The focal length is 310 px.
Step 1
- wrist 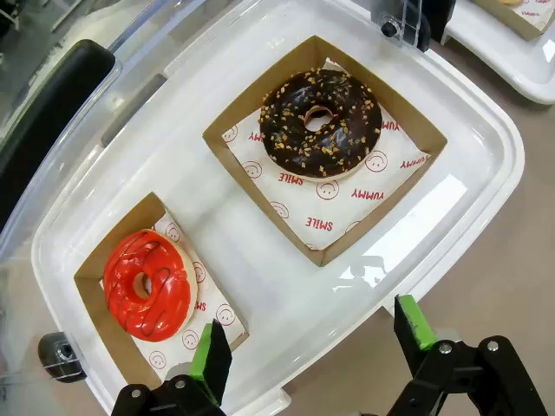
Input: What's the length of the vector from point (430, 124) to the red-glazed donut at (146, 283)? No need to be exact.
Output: Close to 27 centimetres.
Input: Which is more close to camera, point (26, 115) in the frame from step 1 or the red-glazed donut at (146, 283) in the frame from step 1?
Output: Looks like point (26, 115) in the frame from step 1.
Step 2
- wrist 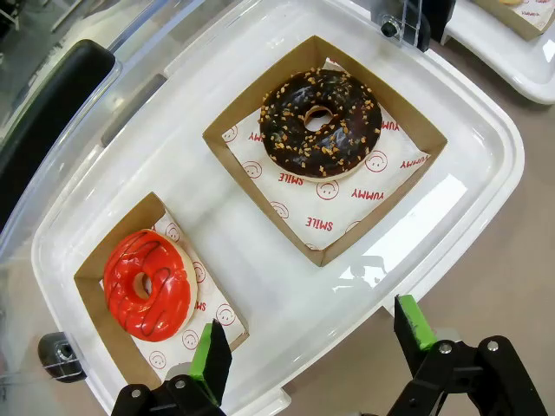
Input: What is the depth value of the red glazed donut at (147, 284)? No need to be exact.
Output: Estimated at 25 centimetres.
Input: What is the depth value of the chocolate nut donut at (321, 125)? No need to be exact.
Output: Maybe 23 centimetres.
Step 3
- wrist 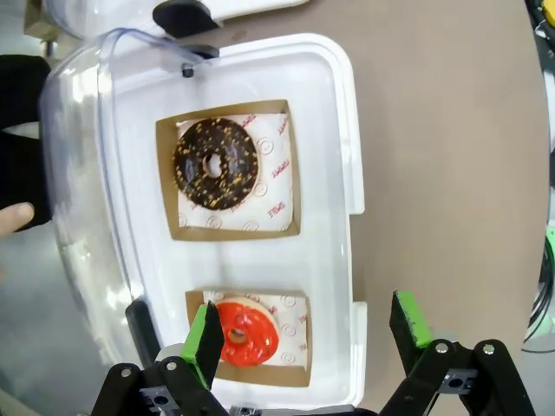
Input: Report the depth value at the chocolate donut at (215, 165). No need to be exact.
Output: Estimated at 31 centimetres.
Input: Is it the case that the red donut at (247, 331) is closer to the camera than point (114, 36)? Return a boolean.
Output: False
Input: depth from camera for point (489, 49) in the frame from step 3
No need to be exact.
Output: The depth is 26 centimetres.
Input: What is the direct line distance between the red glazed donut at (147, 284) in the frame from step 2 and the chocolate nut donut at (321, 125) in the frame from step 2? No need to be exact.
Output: Approximately 19 centimetres.
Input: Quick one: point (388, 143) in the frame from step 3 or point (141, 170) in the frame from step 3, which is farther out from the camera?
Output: I think point (141, 170) in the frame from step 3.
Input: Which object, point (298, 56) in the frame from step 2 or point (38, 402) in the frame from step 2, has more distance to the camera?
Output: Point (38, 402) in the frame from step 2 sits farther back.
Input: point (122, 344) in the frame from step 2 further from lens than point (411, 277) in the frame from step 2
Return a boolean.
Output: True
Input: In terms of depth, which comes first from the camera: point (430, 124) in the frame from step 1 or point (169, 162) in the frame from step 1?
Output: It's point (430, 124) in the frame from step 1.
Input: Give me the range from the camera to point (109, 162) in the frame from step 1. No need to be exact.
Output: Estimated at 30 centimetres.
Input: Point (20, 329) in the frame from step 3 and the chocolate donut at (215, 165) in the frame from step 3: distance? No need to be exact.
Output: Around 281 centimetres.
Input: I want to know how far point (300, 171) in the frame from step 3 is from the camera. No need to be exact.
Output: Around 32 centimetres.
